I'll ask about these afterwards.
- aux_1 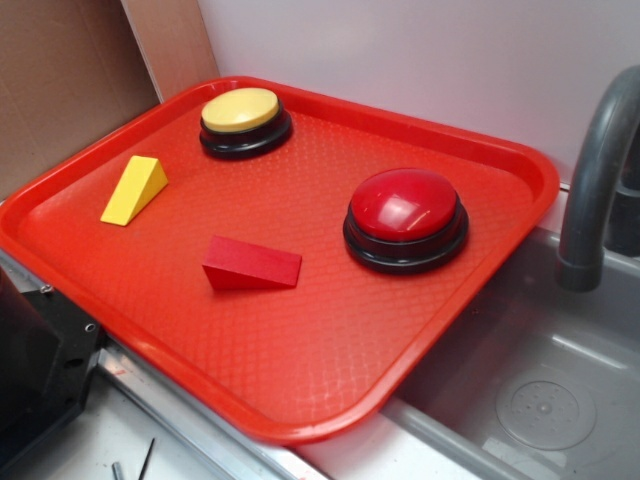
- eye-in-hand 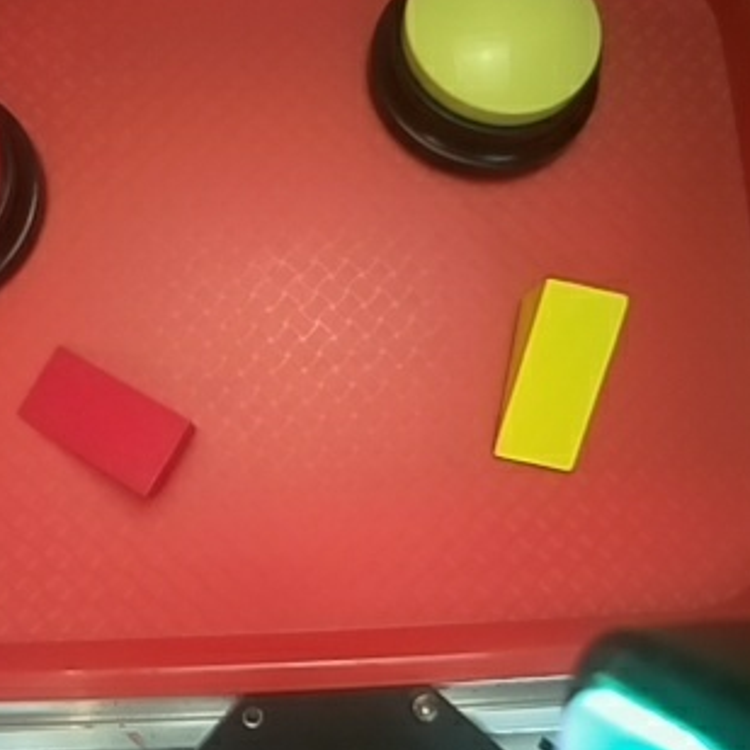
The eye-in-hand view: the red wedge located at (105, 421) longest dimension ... 6.5 cm.
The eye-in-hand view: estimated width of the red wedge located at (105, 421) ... 3.4 cm.
